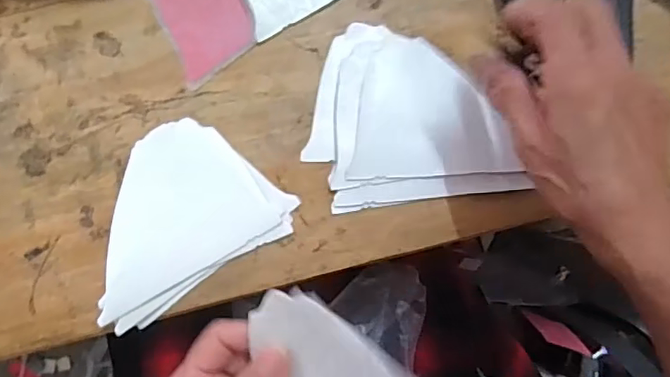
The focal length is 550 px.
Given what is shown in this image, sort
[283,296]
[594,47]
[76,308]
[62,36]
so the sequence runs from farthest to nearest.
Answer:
[62,36] → [76,308] → [594,47] → [283,296]

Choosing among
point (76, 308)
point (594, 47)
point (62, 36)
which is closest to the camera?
point (594, 47)

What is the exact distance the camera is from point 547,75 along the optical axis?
313mm

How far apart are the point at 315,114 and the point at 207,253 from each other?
124 millimetres

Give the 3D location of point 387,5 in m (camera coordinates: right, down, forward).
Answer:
(0.036, -0.133, 0.418)

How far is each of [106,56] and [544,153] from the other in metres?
0.296

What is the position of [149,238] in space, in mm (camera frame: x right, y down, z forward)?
(-126, 34, 358)

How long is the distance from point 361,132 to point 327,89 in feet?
0.131

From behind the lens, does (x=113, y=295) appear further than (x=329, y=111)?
No

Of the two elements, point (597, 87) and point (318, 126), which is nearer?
point (597, 87)

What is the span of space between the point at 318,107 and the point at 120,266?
17.5 centimetres

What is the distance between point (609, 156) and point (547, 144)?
0.029 m

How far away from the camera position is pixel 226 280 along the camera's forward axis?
0.366 meters

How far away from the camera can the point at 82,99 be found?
37.8cm

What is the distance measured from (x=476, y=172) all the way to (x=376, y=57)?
4.21 inches

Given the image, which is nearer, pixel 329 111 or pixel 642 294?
pixel 642 294

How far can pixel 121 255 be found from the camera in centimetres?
34.9

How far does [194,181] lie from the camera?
0.375 metres

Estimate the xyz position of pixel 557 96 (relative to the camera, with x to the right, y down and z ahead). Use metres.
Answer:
(0.112, -0.046, 0.305)

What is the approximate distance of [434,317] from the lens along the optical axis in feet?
1.600

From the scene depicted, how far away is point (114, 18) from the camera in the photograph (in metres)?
0.390

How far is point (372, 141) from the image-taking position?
39.1 cm

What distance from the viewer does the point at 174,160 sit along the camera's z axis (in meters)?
0.374
